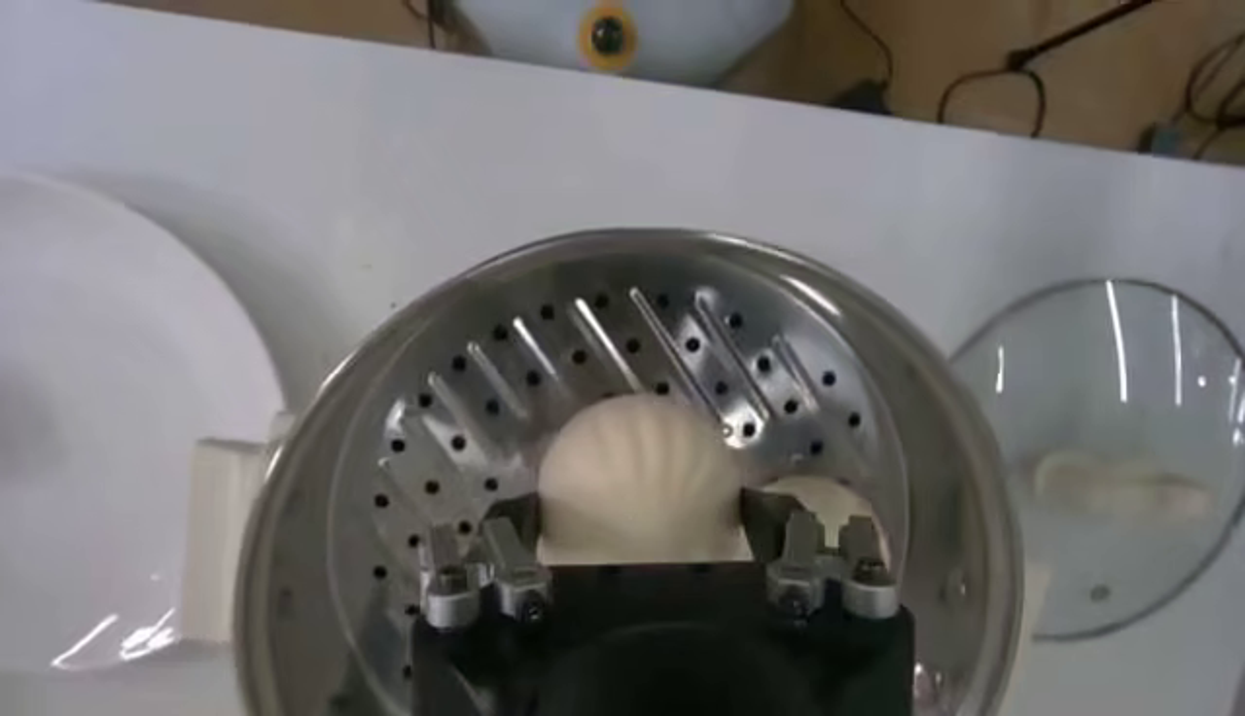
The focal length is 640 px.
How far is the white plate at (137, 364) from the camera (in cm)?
41.9
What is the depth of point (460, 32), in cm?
101.1
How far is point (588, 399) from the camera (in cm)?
29.7
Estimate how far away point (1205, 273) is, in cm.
48.6
